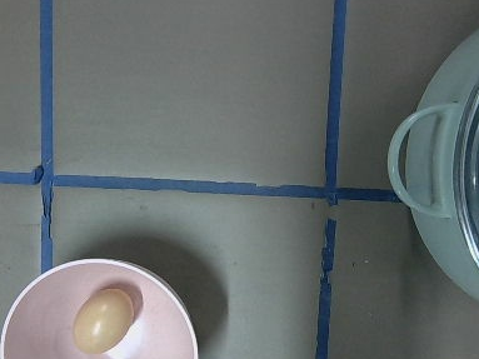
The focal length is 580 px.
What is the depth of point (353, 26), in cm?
47.0
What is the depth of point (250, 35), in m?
0.47
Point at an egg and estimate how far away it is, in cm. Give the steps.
Location: (104, 319)
Endpoints: (77, 346), (128, 295)
Apparent size = sqrt((128 - 77)^2 + (346 - 295)^2) = 72 px
Physical size: about 5.5 cm
Distance = focal length * physical size / apparent size = 580 * 5.5 / 72 = 44.3 cm
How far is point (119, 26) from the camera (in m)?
0.47
